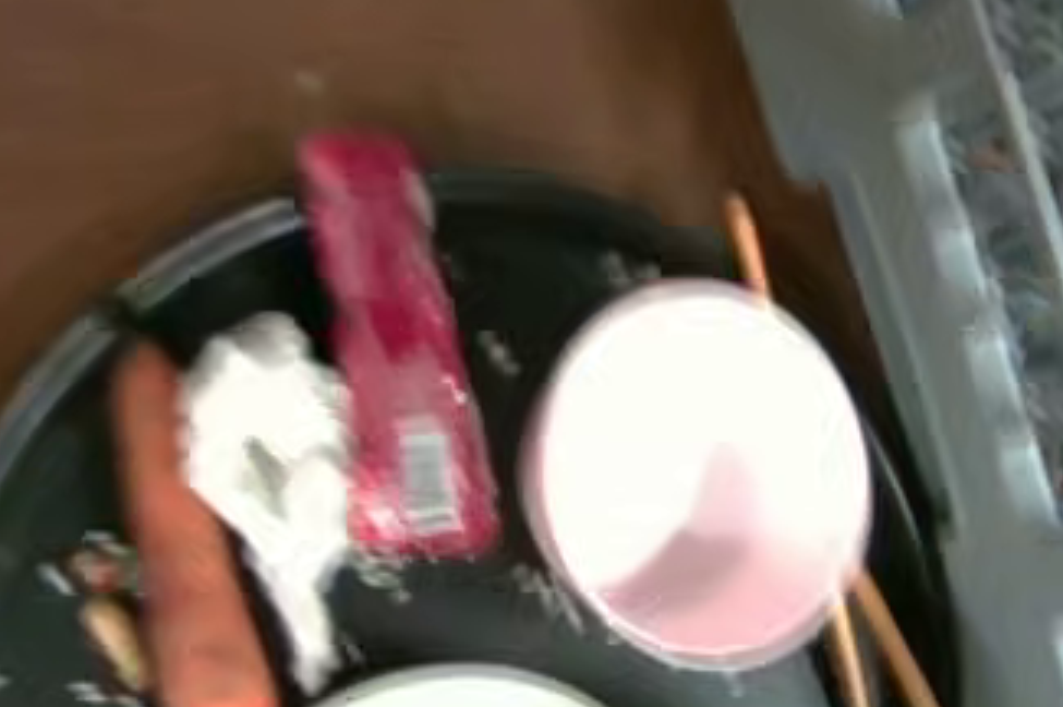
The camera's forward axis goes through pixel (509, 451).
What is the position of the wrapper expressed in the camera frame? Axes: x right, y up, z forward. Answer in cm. (-3.8, 3.3, 33.0)
